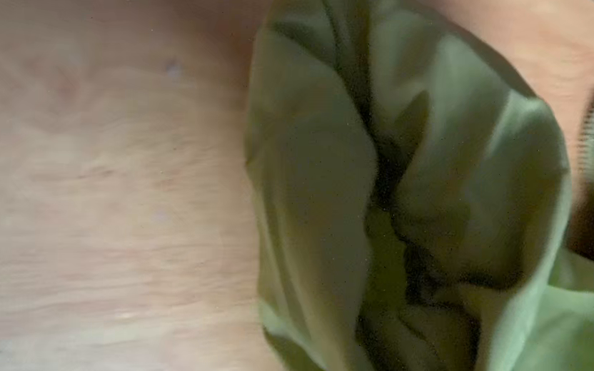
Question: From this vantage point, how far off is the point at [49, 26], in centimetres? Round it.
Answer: Maybe 14 cm.

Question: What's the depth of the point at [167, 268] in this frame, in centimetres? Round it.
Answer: 16 cm.

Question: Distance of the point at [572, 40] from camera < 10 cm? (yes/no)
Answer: No

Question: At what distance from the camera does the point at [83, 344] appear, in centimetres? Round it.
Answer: Somewhere near 16 cm.

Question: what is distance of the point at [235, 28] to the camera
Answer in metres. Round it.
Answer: The camera is 0.16 m from the point at [235, 28].

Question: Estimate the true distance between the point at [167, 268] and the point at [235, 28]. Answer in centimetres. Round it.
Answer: About 7 cm apart.

